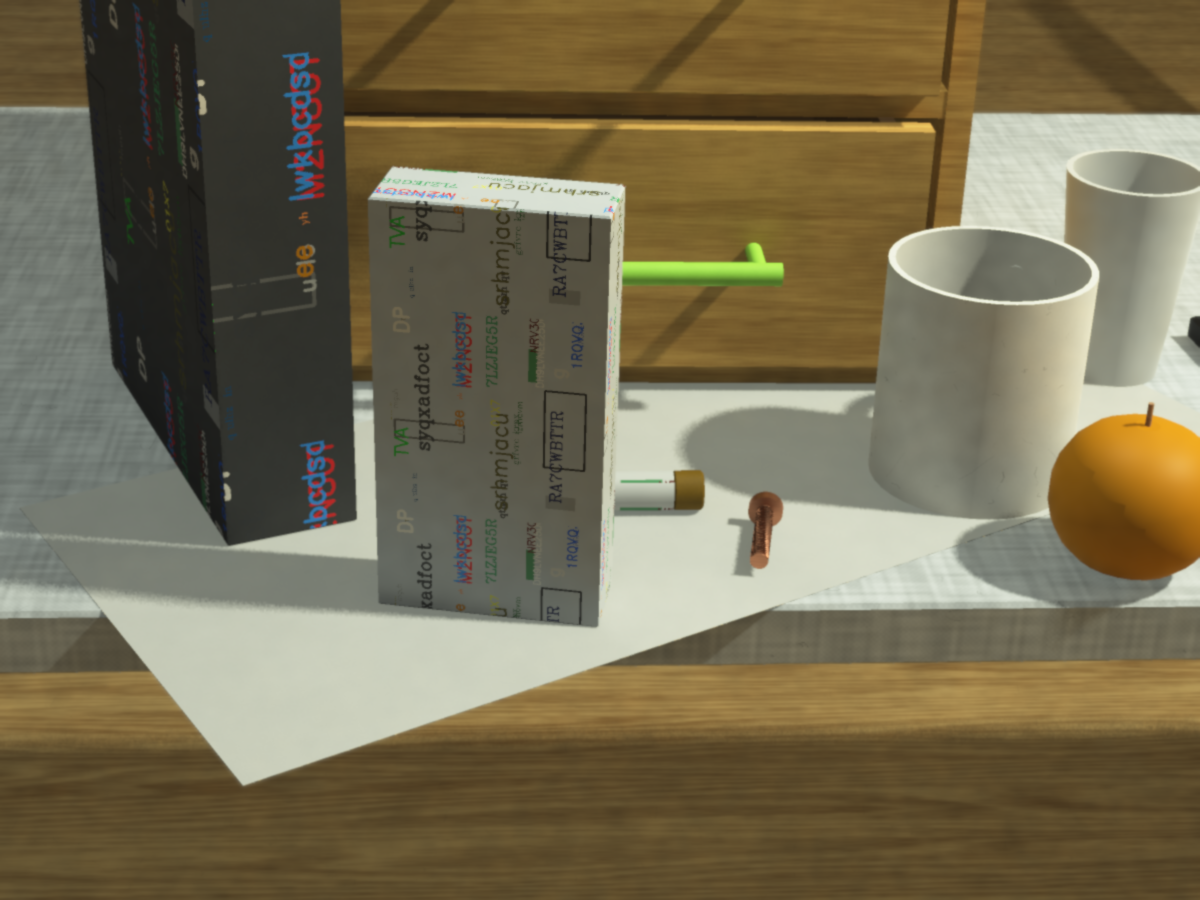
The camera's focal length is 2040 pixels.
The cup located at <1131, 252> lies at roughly 99.4 centimetres from the camera.
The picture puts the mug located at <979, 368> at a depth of 87.5 centimetres.
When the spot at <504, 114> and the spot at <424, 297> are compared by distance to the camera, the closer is the spot at <424, 297>.
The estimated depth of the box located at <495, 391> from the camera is 77.8 centimetres.
